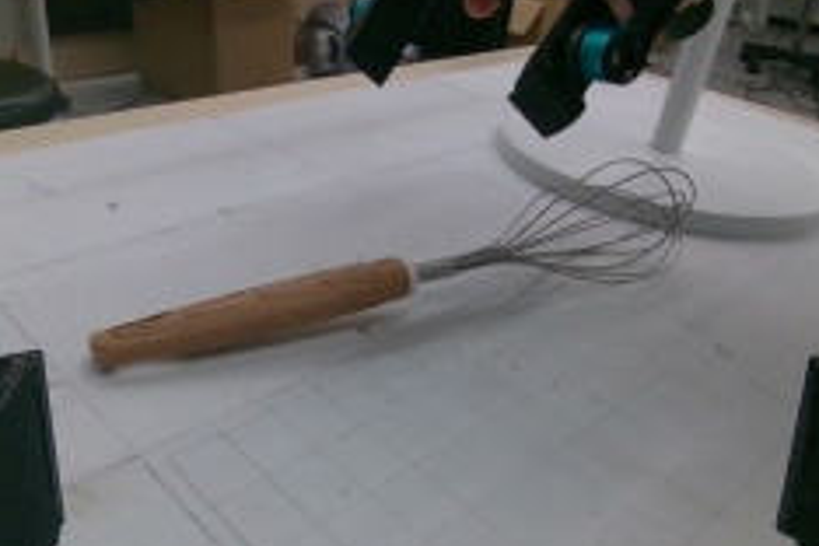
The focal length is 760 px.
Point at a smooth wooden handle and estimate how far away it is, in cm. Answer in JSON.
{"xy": [236, 316], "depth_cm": 27.1}
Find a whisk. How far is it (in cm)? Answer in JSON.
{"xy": [596, 229], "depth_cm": 40.0}
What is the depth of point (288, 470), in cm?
23.2
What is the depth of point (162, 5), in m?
2.323
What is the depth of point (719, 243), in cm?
40.0
